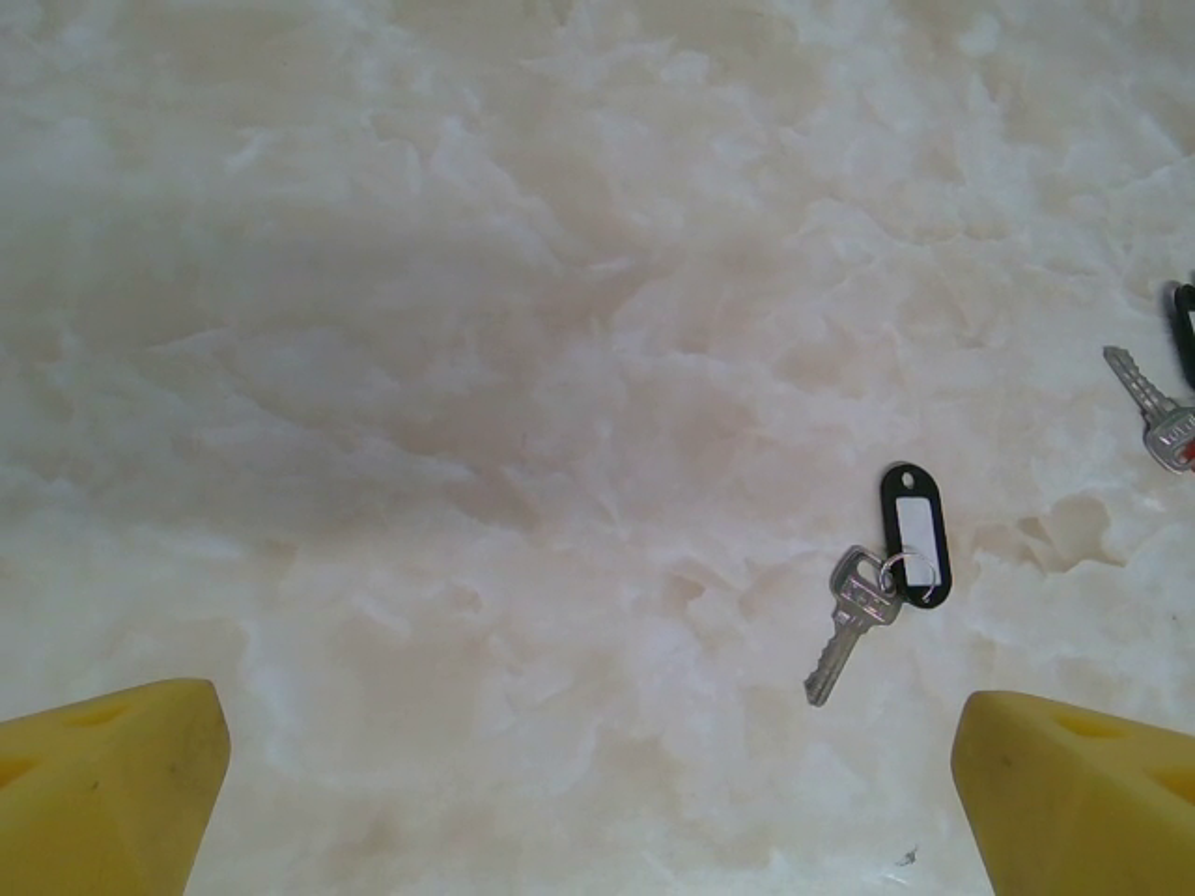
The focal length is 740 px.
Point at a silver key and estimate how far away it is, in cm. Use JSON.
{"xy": [1167, 420], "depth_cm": 28.1}
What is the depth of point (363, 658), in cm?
20.5
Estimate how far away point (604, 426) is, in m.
0.233
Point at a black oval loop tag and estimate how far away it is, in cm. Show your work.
Position in the image: (910, 499)
Opposite edges: (904, 463), (925, 607)
Size in pixels = sqrt((925 - 904)^2 + (607 - 463)^2) = 146 px
Real size: about 4.9 cm
Distance from the camera = focal length * real size / size in pixels = 740 * 4.9 / 146 = 24.8 cm
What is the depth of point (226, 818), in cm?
19.0
